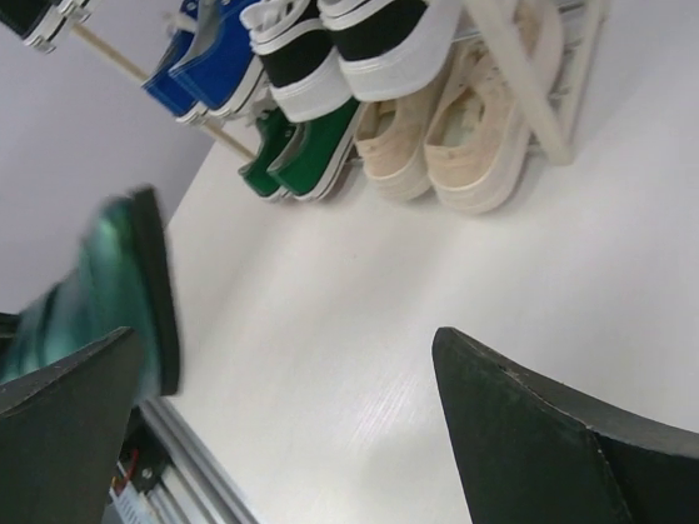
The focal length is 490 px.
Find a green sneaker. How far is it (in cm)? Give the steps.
Position in the image: (308, 173)
Edges: (302, 130), (344, 163)
Span in the image = √((344 − 302)² + (163 − 130)²) = 53 px
True span ≈ 6.8 cm
Distance from the camera = focal length × true span / span in the image = 490 × 6.8 / 53 = 62.9 cm
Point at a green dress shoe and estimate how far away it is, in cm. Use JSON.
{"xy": [116, 288], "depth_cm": 19.8}
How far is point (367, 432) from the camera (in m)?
0.51
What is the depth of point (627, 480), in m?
0.06
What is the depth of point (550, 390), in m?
0.10
